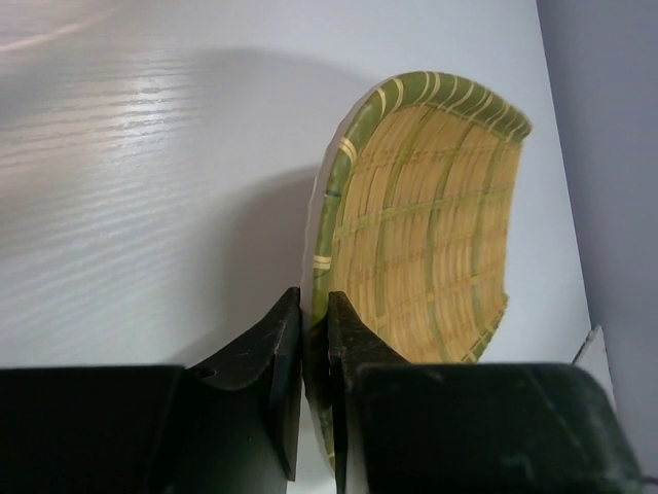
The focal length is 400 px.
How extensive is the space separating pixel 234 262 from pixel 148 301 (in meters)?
0.04

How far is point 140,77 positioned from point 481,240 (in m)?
0.19

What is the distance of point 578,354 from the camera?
1.470ft

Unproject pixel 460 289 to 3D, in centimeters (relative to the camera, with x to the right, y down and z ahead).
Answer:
(7.2, 2.1, 22.4)

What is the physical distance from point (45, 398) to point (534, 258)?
0.40 meters

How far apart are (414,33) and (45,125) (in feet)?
0.72

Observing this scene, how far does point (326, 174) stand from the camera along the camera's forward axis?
0.12 m

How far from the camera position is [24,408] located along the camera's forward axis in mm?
33

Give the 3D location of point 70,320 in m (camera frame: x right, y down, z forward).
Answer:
(-0.083, 0.021, 0.126)

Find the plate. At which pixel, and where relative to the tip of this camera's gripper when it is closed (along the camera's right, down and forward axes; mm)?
[432, 227], offset (58, -29, 60)

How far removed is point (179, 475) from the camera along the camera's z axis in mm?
43

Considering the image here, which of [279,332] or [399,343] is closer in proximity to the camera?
[279,332]

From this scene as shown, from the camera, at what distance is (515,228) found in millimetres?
345

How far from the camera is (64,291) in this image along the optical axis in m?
0.13

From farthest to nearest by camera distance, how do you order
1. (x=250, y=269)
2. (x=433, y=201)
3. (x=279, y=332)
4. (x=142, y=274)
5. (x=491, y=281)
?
(x=491, y=281) > (x=433, y=201) > (x=250, y=269) > (x=142, y=274) > (x=279, y=332)

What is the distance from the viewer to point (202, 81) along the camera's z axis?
15.9cm

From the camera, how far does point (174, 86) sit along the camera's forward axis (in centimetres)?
15.1

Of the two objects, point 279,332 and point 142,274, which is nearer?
point 279,332
